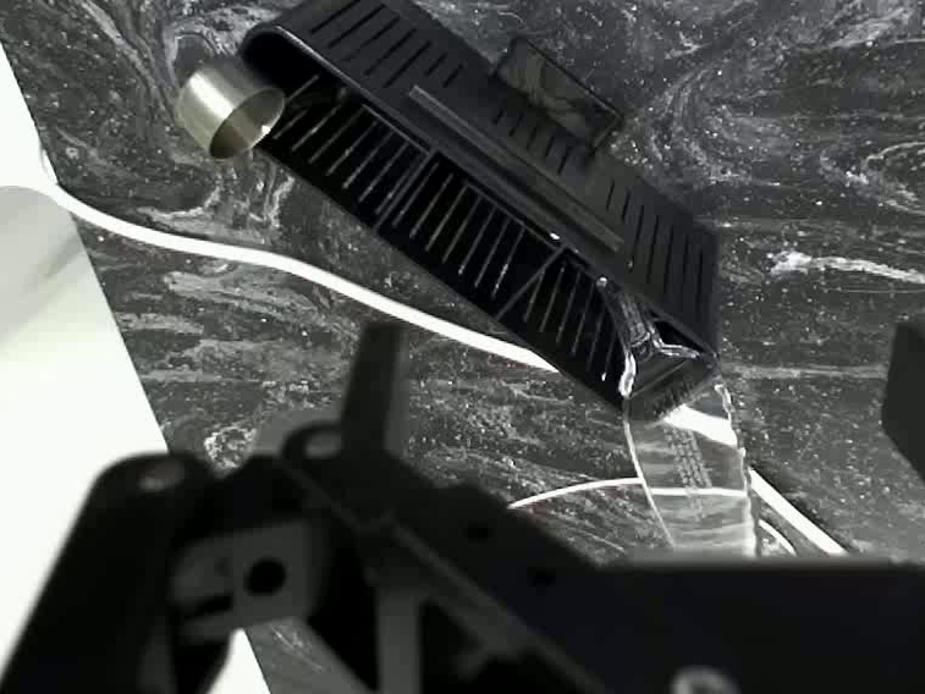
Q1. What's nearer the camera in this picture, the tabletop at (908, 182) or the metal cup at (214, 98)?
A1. the metal cup

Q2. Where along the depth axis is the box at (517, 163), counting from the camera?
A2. around 422 mm

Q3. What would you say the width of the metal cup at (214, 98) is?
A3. around 40 mm

